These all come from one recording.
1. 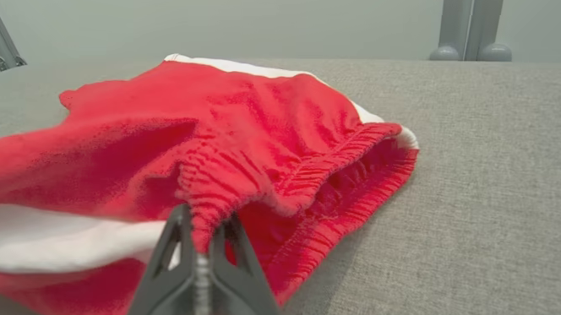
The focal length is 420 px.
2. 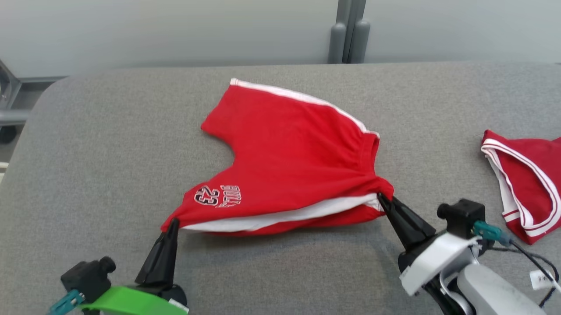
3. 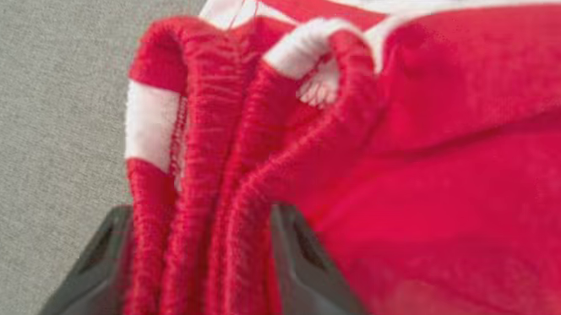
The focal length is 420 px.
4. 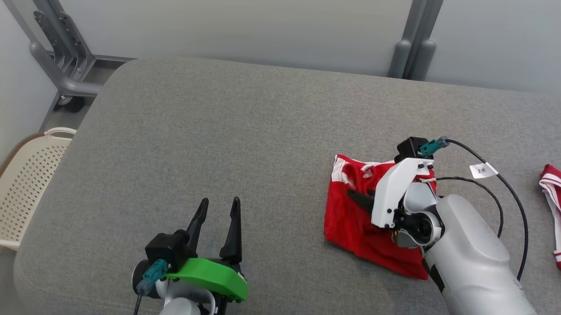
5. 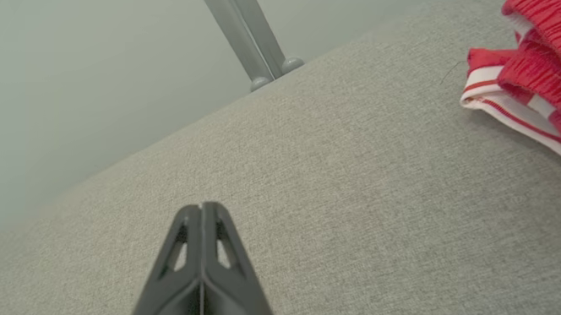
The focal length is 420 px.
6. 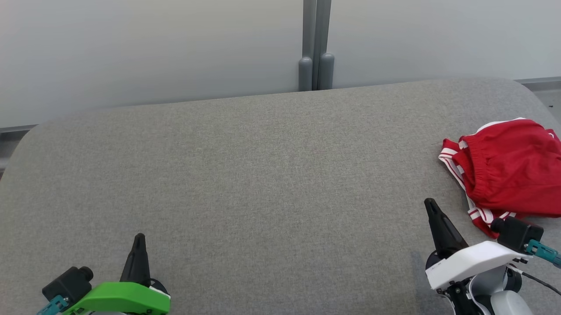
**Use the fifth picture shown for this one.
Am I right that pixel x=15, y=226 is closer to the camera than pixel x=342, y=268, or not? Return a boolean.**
False

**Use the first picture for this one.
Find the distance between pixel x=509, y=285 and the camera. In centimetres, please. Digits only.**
19.6

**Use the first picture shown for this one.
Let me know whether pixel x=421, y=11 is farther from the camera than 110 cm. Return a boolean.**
False

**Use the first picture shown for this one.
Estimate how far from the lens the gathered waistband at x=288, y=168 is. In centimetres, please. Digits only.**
19.9

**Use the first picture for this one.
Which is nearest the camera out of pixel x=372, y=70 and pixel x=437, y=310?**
pixel x=437, y=310

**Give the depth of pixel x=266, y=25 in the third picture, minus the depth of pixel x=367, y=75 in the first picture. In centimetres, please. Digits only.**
-23.9

